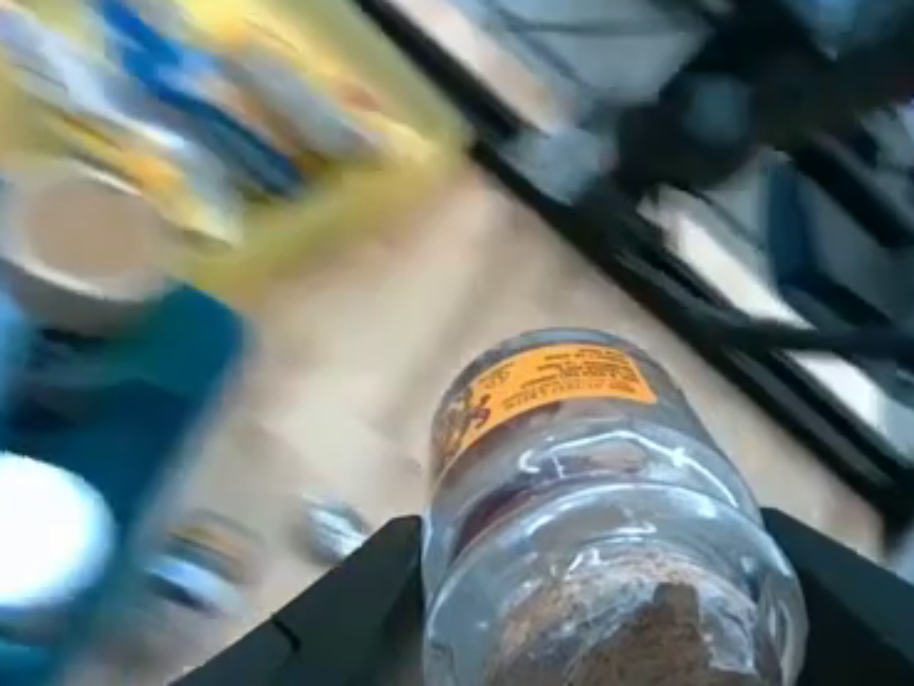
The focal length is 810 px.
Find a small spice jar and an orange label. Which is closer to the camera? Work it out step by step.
Small spice jar: at (613, 635), depth ~ 7.0 cm
Orange label: at (546, 375), depth ~ 10.5 cm
Depths: 7.0 < 10.5
Closer to the camera: small spice jar
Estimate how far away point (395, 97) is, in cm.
56.7
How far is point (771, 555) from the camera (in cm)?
7.8
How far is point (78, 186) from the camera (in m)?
0.286
